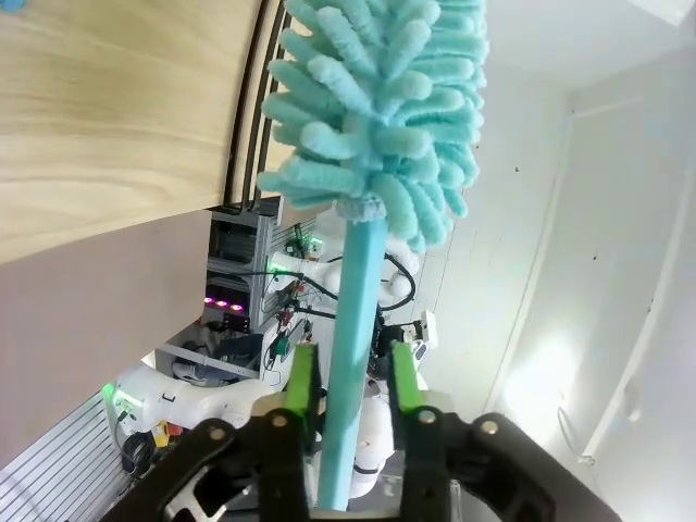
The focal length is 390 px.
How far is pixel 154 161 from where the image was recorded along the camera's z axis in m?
0.18

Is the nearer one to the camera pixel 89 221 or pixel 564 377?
pixel 89 221

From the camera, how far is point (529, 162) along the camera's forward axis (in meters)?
3.13

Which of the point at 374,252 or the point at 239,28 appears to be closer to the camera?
the point at 374,252

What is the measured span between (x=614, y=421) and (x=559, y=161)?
226.5cm

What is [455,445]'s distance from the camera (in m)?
0.10

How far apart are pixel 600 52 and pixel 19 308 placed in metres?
3.03

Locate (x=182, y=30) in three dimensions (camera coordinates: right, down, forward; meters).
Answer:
(-0.087, -0.122, 0.165)

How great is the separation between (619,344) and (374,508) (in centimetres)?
252.8

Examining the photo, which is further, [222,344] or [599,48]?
[222,344]

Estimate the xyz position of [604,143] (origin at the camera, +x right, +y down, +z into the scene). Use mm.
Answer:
(1851, -910, 2367)

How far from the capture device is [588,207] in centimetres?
253.5

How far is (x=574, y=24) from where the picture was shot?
70.31 inches

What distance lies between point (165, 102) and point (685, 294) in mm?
2061

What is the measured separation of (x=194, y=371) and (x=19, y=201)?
272.5cm

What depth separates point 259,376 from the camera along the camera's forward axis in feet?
6.99

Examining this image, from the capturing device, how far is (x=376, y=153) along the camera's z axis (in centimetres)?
11.3

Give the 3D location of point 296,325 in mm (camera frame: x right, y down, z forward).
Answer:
(-355, 382, 2574)

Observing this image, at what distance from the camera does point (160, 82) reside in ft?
0.54

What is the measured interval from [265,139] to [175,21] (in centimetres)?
14.8

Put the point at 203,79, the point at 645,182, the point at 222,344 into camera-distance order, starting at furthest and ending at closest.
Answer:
the point at 222,344
the point at 645,182
the point at 203,79

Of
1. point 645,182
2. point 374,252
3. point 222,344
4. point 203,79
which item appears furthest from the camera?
point 222,344

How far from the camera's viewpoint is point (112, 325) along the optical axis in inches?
24.80
